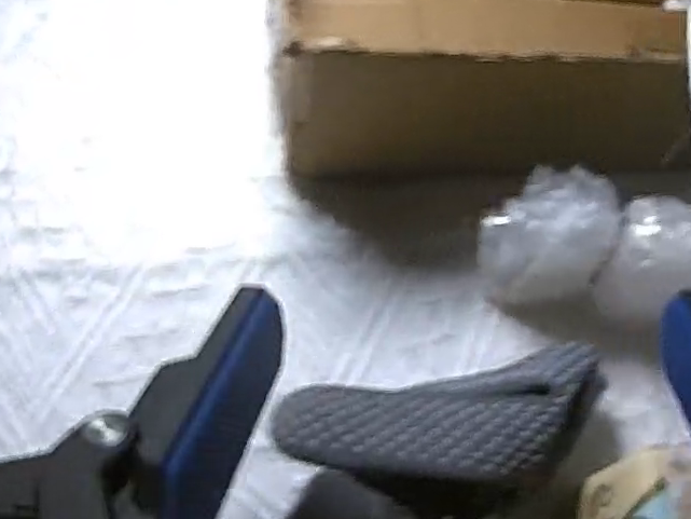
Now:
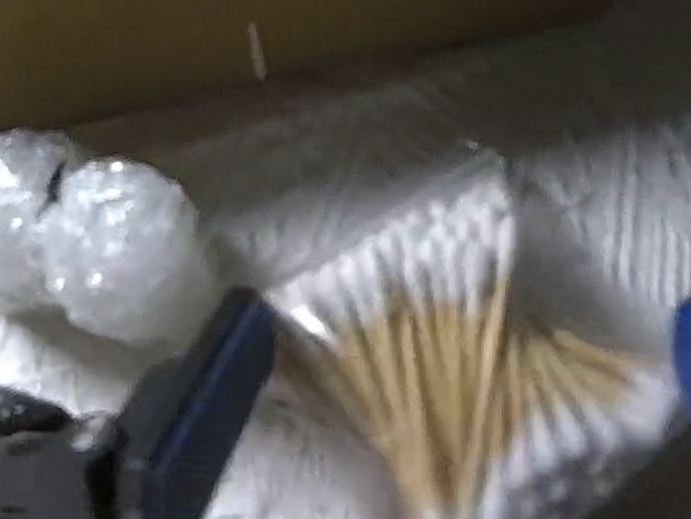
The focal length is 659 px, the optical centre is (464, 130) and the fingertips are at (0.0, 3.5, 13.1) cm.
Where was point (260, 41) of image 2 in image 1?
[684, 142]
